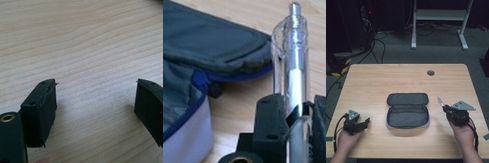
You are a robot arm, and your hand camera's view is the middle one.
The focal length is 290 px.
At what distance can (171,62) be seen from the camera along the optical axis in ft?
0.727

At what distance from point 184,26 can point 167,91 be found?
0.231ft

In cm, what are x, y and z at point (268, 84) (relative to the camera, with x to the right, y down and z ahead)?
(2.2, 0.3, 25.1)

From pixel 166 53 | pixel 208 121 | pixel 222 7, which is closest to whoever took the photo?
pixel 208 121

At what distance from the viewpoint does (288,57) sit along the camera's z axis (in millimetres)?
115

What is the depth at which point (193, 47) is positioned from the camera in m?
0.236

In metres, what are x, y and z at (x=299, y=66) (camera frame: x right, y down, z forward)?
(0.021, -0.006, 0.110)

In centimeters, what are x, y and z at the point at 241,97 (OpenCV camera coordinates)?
(-0.2, 1.4, 24.2)

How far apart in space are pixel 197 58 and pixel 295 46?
0.360 ft

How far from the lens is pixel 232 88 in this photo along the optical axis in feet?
0.820

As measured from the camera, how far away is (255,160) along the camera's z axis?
7.1 centimetres

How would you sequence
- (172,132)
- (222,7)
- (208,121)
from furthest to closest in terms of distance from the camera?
(222,7) → (208,121) → (172,132)

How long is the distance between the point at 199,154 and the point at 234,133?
0.036m

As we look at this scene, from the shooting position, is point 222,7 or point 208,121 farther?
point 222,7

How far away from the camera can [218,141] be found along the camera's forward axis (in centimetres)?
21.3

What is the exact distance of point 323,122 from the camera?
85 millimetres

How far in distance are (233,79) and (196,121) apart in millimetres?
43

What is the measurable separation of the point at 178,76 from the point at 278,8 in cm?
16.5

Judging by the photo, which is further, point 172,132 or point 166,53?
point 166,53

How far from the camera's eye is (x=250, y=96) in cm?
24.3

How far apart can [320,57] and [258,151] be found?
0.705ft

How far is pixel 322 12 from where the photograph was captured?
12.89 inches
